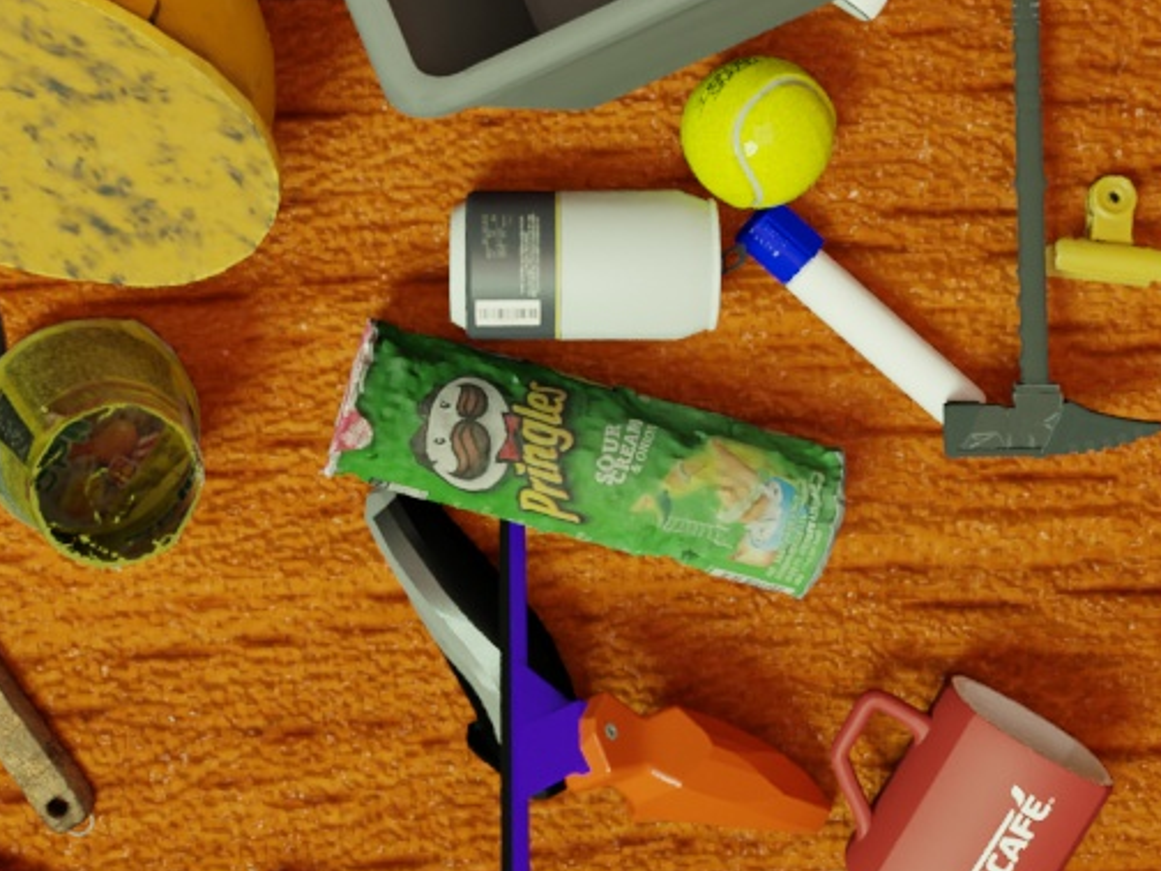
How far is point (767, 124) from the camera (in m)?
0.879
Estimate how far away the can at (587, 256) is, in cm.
91.8
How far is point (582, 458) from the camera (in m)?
0.885
